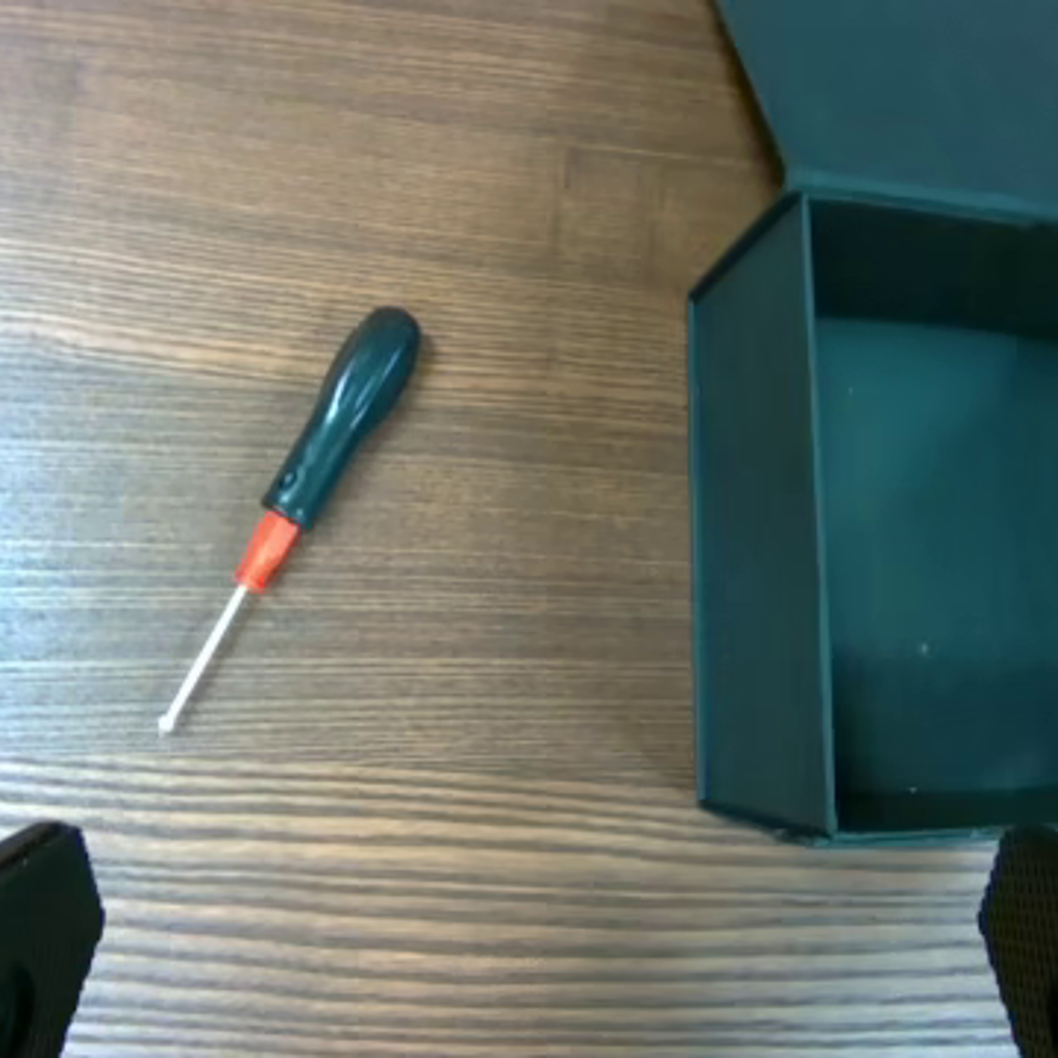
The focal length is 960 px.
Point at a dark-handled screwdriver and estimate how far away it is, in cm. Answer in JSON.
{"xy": [374, 365], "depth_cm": 29.4}
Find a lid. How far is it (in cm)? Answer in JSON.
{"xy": [968, 104], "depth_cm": 31.0}
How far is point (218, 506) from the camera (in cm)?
29.6
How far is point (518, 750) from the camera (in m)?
0.305
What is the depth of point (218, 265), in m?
0.307
